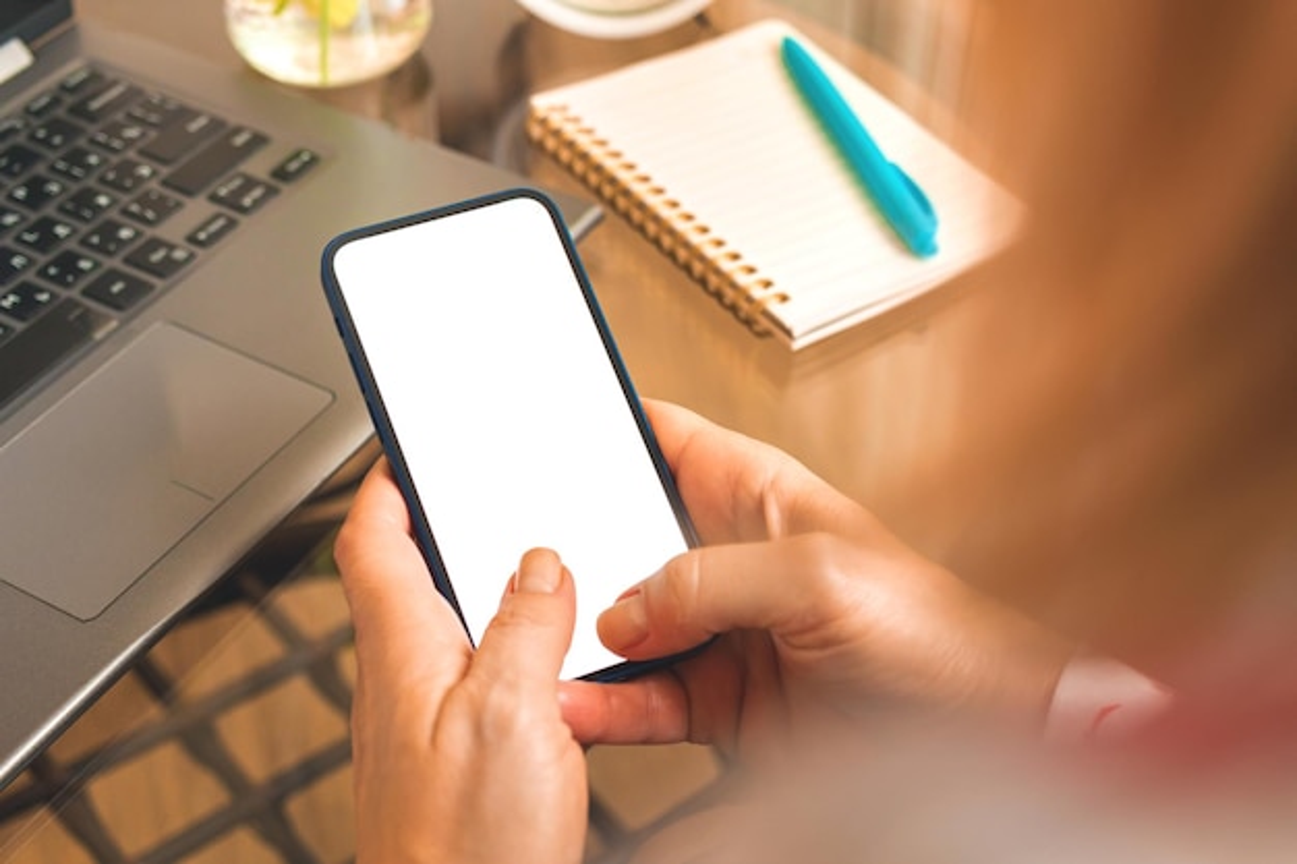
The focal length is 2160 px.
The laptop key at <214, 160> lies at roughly 31.6 in from the camera.
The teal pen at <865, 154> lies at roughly 32.4 in from the camera.
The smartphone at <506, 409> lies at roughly 26.5 in from the camera.
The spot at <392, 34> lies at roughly 34.6 in from the camera.
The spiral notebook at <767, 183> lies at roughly 32.4 in from the camera.
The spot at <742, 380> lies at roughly 30.6 in from the camera.
